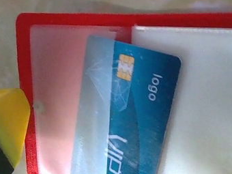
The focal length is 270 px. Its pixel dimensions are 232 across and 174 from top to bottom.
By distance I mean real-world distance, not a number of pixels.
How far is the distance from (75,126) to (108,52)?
0.047 metres

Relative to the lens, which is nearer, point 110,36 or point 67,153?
point 110,36

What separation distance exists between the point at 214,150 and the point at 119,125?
1.80 inches

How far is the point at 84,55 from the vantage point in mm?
138

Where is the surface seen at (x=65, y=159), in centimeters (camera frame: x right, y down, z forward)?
(-3.0, 4.3, 15.7)

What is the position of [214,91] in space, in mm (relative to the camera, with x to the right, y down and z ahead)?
(37, 2, 99)

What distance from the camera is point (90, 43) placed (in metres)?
0.135

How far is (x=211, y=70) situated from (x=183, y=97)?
0.63 inches

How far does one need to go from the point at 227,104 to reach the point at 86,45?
0.245 feet

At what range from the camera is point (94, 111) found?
138mm

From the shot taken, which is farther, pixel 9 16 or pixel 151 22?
pixel 9 16

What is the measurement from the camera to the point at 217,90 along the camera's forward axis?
9.8 centimetres

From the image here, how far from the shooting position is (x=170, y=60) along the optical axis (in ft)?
0.353

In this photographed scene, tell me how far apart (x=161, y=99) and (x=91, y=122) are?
4.5 cm

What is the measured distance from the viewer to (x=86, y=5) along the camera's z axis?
0.499 feet

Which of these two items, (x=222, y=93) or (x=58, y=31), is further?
(x=58, y=31)

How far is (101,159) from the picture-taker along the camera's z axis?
138 millimetres

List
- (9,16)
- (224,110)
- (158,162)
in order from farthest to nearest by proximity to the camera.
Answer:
(9,16), (158,162), (224,110)

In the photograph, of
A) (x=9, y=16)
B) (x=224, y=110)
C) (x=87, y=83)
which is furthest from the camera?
(x=9, y=16)

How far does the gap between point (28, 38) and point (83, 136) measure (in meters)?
0.069

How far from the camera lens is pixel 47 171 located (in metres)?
0.168

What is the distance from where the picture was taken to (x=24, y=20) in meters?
0.168

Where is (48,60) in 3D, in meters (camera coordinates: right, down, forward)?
(-0.038, -0.015, 0.155)
